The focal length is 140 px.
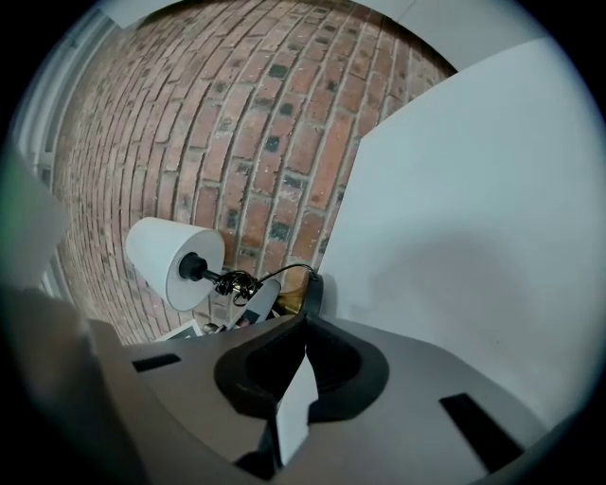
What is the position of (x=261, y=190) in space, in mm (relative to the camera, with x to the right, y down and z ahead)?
(-91, -109, 283)

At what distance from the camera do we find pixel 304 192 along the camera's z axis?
294 millimetres

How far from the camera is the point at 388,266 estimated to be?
0.444ft

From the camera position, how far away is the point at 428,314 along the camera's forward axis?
0.260 ft

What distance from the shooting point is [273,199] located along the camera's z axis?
291 mm

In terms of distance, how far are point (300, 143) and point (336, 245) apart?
0.743ft

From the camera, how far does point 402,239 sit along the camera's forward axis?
0.125m

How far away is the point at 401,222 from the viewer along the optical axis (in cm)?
13.1

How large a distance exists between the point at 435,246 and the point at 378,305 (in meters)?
0.081

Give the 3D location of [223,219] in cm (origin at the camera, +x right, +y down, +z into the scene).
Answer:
(-18.0, -5.2, 28.9)

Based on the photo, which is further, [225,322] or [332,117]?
[225,322]

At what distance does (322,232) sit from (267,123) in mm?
268

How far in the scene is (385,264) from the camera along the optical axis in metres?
0.140

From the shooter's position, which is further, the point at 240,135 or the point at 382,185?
the point at 240,135

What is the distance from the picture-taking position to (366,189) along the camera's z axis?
21.2cm

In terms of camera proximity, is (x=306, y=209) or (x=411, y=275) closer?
(x=411, y=275)

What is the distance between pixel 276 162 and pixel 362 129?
0.695 feet

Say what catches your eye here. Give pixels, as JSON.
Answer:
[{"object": "shade", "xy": [169, 260]}]
